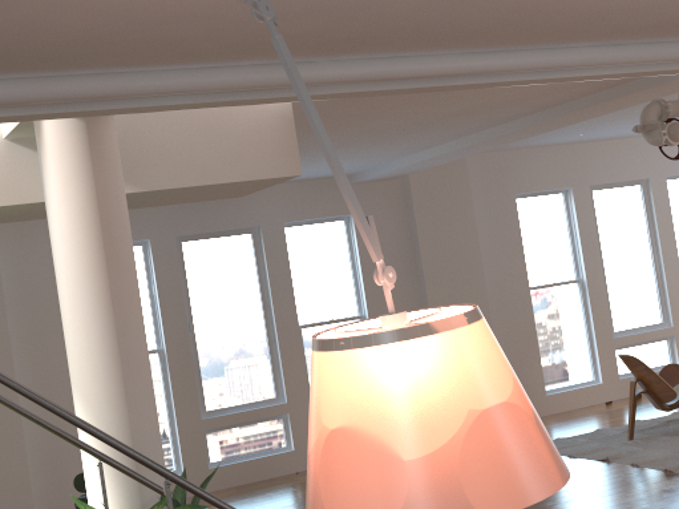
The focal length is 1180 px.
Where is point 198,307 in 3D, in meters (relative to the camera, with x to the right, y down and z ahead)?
(-1.29, 0.49, 10.82)

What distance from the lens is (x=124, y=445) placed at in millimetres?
3431

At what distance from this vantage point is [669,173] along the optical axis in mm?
13270

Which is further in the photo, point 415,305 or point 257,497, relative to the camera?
point 415,305

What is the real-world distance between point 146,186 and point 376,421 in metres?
4.42

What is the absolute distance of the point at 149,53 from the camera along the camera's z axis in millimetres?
3043

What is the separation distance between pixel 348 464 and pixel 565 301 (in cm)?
1141

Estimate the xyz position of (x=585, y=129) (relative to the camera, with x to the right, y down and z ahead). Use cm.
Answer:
(237, -120, 1133)

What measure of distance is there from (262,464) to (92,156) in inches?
258

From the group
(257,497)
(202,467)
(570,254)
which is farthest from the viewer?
(570,254)

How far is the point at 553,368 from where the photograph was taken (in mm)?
12449

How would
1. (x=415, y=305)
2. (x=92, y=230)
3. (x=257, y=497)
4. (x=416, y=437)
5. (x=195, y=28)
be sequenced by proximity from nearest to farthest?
(x=416, y=437), (x=195, y=28), (x=92, y=230), (x=257, y=497), (x=415, y=305)

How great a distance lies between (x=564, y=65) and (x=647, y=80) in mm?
3921

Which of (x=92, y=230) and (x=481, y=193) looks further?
(x=481, y=193)

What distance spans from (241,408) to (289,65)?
9.63 metres

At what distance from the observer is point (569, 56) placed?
12.6 ft

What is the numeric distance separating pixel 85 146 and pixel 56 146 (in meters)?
0.12

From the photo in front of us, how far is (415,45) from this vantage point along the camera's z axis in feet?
11.4

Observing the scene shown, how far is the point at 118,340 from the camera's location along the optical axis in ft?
15.6

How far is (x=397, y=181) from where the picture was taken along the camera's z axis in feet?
38.6

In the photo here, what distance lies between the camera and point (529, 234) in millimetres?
12516

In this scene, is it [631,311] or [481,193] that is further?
[631,311]

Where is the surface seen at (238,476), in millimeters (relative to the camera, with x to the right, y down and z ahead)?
(-921, 2024, 10765)
